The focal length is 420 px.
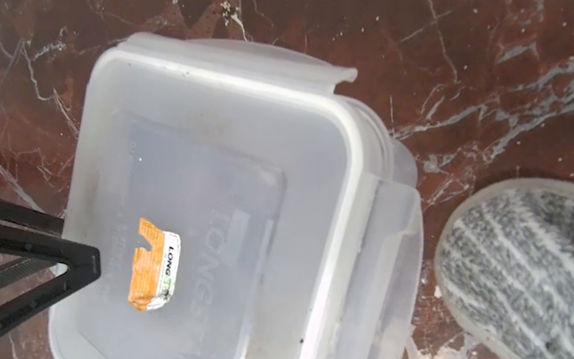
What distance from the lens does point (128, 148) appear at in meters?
0.214

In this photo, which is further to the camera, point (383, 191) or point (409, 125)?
point (409, 125)

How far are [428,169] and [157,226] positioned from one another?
0.136m

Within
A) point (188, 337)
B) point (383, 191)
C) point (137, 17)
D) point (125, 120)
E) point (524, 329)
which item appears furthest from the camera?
point (137, 17)

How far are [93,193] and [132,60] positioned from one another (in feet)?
0.227

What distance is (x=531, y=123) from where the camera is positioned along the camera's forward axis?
18.7 cm

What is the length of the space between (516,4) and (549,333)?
13.8 centimetres

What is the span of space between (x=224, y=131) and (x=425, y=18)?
11.7 cm

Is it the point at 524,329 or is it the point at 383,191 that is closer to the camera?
the point at 383,191

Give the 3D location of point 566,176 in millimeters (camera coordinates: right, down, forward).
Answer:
(122, -1, 177)

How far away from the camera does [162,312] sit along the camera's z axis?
0.672 ft

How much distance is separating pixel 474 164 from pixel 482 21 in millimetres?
64

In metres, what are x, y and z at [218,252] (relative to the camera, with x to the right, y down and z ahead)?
(-0.031, 0.032, 0.190)

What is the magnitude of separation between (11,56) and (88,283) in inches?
13.50

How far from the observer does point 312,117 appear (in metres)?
0.169

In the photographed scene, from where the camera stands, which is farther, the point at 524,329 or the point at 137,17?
the point at 137,17

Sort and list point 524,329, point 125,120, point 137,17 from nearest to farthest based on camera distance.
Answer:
point 524,329 → point 125,120 → point 137,17

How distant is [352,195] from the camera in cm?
14.3

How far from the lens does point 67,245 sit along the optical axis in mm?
206

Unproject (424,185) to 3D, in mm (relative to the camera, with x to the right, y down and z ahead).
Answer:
(71, 3, 211)

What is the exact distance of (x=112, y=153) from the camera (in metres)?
0.220

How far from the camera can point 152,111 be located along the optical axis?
20.6 cm

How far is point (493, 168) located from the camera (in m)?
0.194
